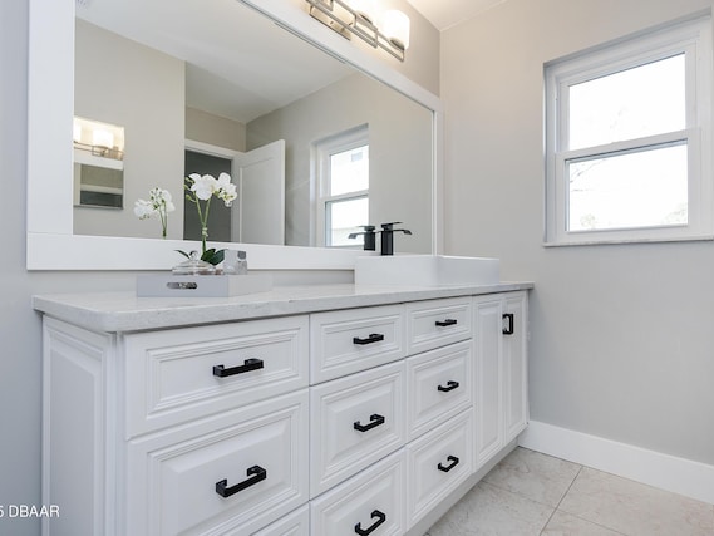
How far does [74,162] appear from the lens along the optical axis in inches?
40.9

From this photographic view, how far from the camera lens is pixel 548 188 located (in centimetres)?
206

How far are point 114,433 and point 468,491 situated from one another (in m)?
1.50

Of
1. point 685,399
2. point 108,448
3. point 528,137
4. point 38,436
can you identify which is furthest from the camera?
point 528,137

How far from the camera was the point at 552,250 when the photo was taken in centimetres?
199

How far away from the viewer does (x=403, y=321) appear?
1.20 m

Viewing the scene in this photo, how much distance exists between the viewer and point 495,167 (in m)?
2.19

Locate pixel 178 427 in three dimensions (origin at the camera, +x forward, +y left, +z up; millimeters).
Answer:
(703, 317, -284)

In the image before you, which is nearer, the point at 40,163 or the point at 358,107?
the point at 40,163

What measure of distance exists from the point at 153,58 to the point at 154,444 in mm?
1120

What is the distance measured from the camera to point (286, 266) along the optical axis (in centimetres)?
155

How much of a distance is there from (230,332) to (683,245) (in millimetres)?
1843

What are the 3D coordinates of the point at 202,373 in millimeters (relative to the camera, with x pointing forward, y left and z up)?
(740, 289, -198)

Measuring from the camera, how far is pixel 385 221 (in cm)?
205

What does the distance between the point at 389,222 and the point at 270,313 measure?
1321 mm

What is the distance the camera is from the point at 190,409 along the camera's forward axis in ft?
2.35

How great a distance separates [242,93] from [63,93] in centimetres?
58

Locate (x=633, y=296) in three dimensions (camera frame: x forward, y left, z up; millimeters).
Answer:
(1768, -1245, -130)

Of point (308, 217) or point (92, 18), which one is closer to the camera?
point (92, 18)

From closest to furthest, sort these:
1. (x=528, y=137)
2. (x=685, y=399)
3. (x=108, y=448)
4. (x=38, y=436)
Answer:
(x=108, y=448) < (x=38, y=436) < (x=685, y=399) < (x=528, y=137)

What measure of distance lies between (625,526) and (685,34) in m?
2.03

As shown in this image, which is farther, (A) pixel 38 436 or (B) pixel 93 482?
(A) pixel 38 436

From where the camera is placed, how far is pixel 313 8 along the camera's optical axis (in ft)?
5.32
